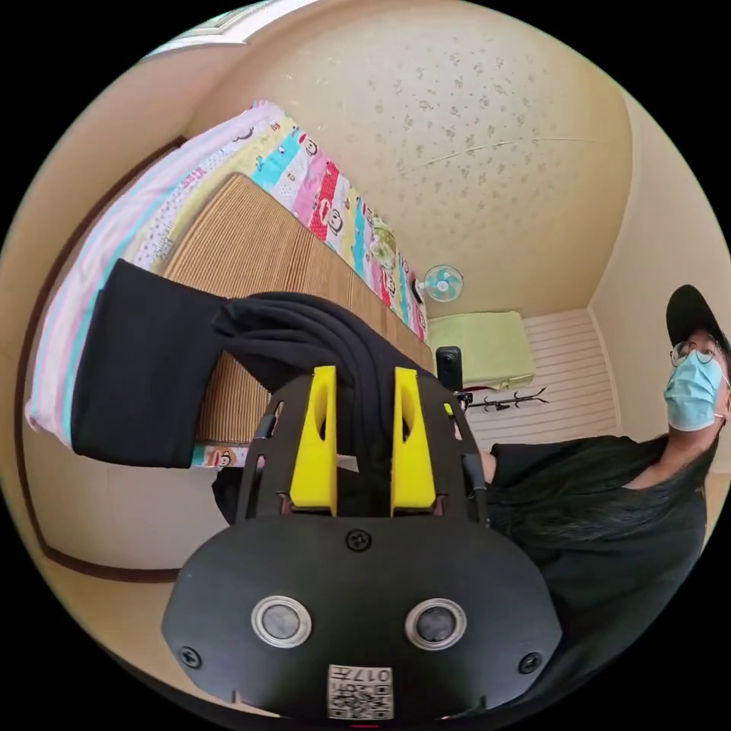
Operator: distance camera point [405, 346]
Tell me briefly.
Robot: It's about 1395 millimetres away.
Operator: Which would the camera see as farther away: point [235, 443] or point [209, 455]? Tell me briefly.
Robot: point [235, 443]
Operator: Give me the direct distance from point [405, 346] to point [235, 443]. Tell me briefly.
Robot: They're about 1183 millimetres apart.
